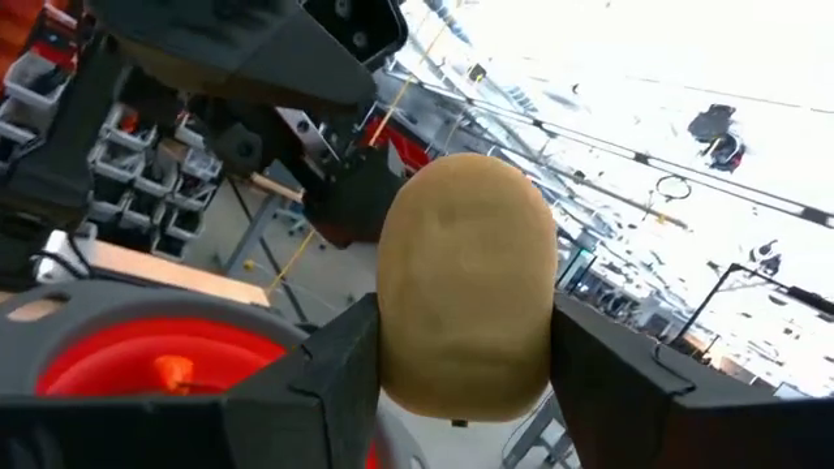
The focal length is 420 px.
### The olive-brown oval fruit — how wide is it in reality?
about 39 millimetres

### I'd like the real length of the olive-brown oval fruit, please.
about 59 millimetres

